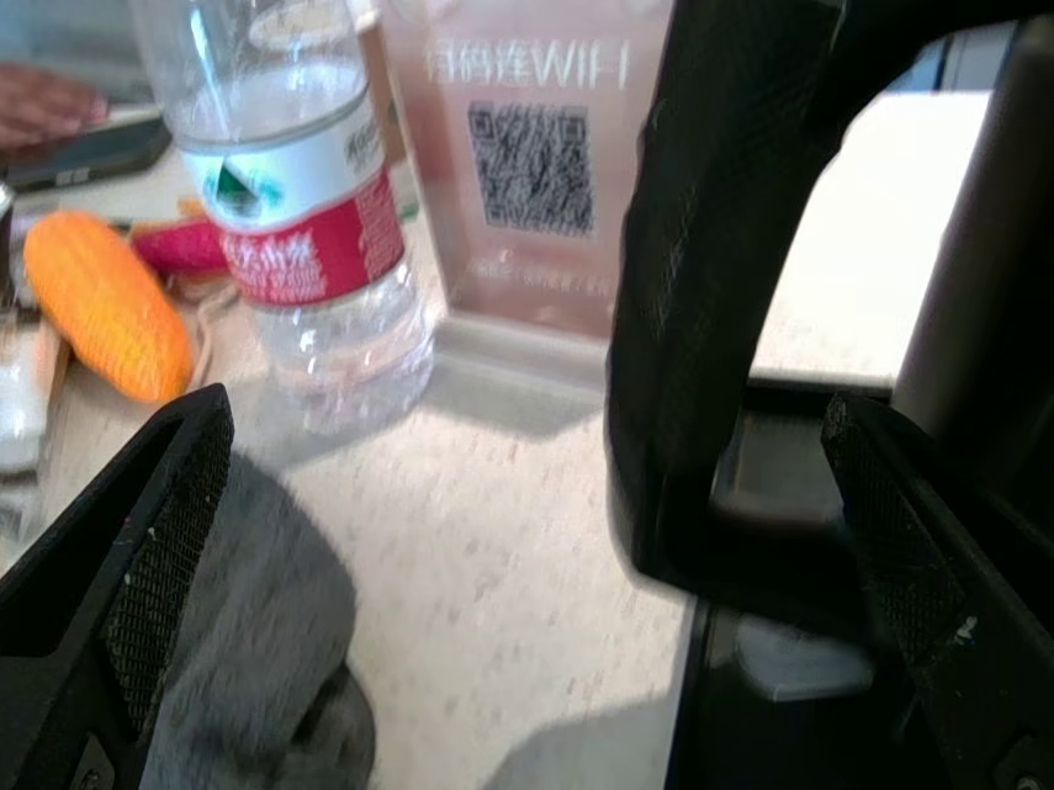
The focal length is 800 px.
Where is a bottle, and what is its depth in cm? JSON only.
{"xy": [250, 59], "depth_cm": 21.9}
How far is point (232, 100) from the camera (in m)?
0.223
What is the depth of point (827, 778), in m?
0.189
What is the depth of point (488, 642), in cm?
23.5
